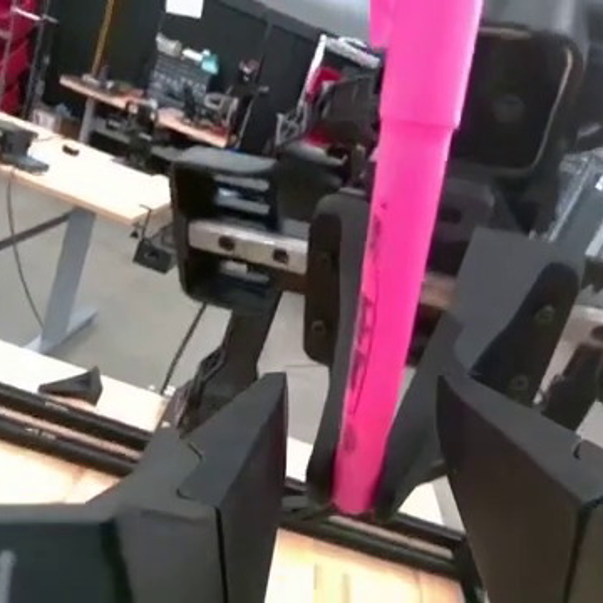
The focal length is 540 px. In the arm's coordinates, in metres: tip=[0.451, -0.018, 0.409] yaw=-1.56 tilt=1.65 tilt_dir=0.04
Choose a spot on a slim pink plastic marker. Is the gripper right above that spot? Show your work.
Slim pink plastic marker: at (426, 27)
Spot straight below the gripper: (346, 447)
Offset right in the image ≈ -0.020 m (measured parallel to the ground, though from here the point appears right of the landing spot)
Offset up in the image ≈ -0.020 m (measured parallel to the ground, though from here the point appears above the landing spot)
Image right, in the arm's axes = (cos(yaw), sin(yaw)) = (cos(-1.56), sin(-1.56)) = (0.011, -1.000)
Image up, in the arm's axes = (-sin(yaw), cos(yaw)) = (1.000, 0.011)
Move = offset right · image right + offset up · image up = -0.020 · (0.011, -1.000) + (-0.020) · (1.000, 0.011) = (-0.020, 0.020) m
New position = tip + move = (0.451, -0.018) + (-0.020, 0.020) = (0.431, 0.002) m
Distance to move = √((-0.020)² + 0.020²) = 0.028 m
Lined up (within 0.02 m)? 0.028 ≥ 0.02, so no
